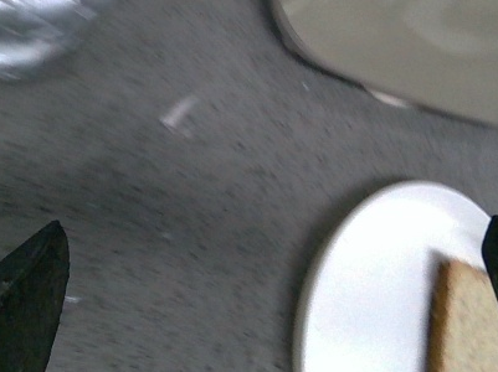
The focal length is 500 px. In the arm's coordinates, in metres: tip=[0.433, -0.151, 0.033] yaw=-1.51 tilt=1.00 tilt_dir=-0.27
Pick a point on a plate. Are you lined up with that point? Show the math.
Plate: at (368, 288)
Where the gripper would land if lowered vertically: (97, 293)
Gap right in the image ~ 0.147 m
Gap up in the image ~ 0.012 m
Image right, in the arm's axes = (cos(yaw), sin(yaw)) = (cos(-1.51), sin(-1.51)) = (0.061, -0.998)
Image up, in the arm's axes = (-sin(yaw), cos(yaw)) = (0.998, 0.061)
Move = gap right * image right + gap up * image up = 0.147 * (0.061, -0.998) + 0.012 * (0.998, 0.061) = (0.021, -0.146) m
Goal = tip + move = (0.433, -0.151) + (0.021, -0.146) = (0.454, -0.297) m
Length of the move = sqrt(0.021**2 + (-0.146)**2) = 0.148 m
Lined up (within 0.02 m)? 0.148 >= 0.02, so no
